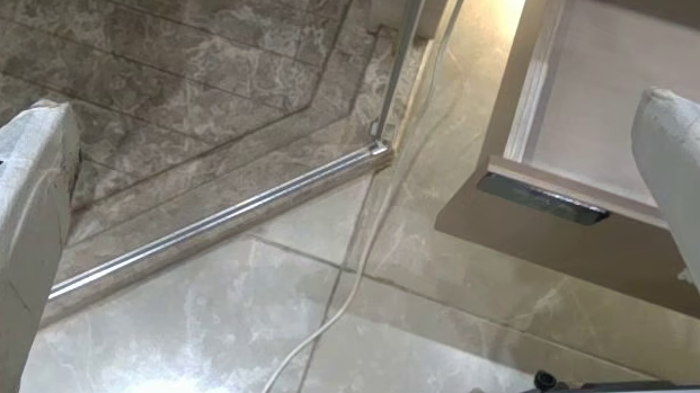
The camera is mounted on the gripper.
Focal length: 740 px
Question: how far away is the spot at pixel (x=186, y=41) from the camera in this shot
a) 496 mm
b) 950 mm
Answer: b

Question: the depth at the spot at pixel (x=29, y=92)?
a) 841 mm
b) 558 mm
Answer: a

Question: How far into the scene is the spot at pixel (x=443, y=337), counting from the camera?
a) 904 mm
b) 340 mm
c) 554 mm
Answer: a

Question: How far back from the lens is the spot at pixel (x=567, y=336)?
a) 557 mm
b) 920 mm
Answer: b

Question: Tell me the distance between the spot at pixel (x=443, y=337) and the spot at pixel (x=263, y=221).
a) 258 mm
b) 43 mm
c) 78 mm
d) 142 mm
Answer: a

